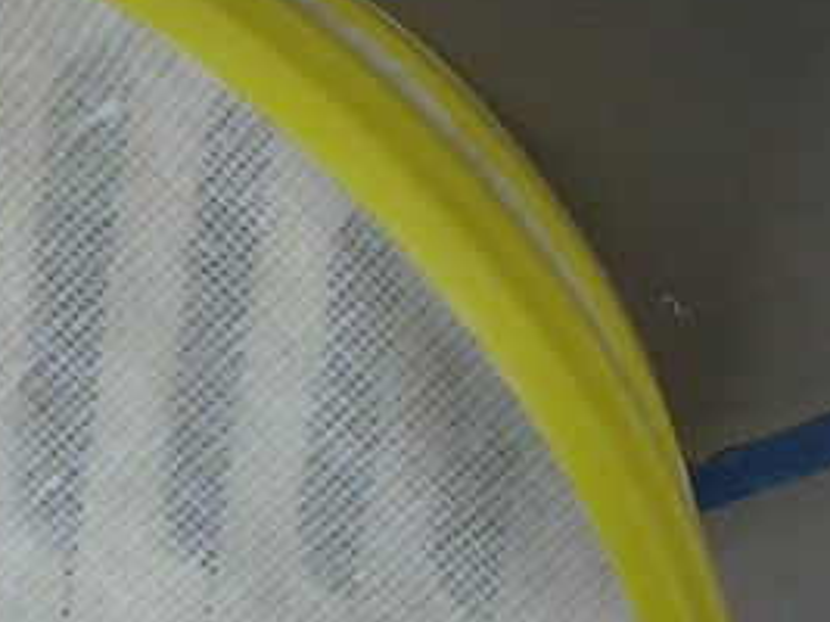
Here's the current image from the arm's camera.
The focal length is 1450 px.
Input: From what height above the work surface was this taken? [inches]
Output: 10.1
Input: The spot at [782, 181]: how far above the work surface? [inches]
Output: 0.0
